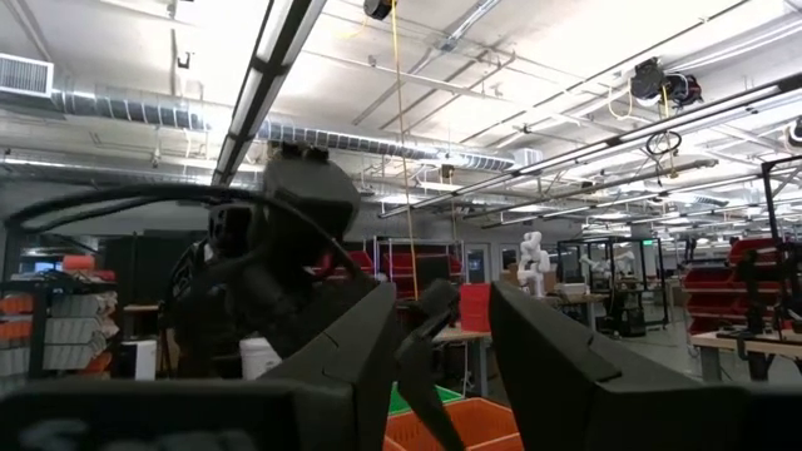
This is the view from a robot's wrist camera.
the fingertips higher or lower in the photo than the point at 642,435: higher
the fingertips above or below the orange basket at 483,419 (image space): above
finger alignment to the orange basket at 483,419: 82 millimeters to the right; 316 millimeters down
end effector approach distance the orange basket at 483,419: 261 millimeters
